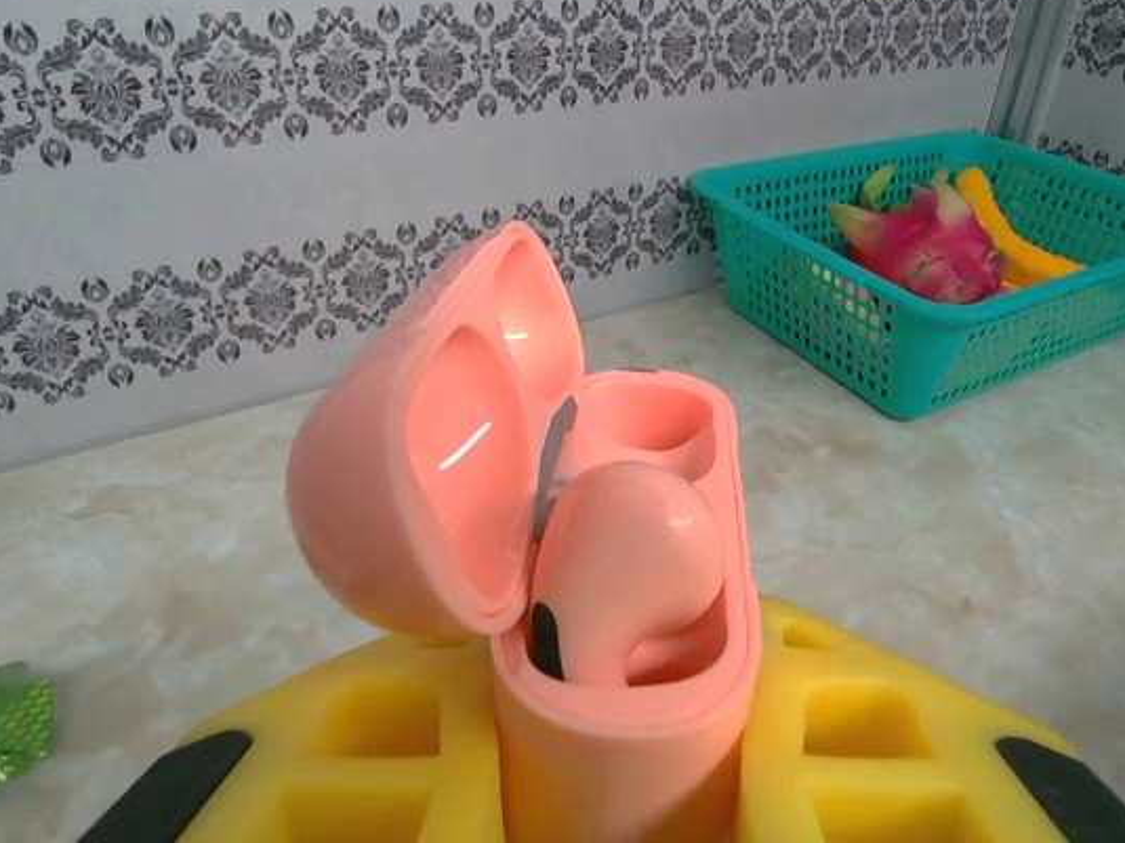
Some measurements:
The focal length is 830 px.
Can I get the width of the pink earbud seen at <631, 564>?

1.4 cm

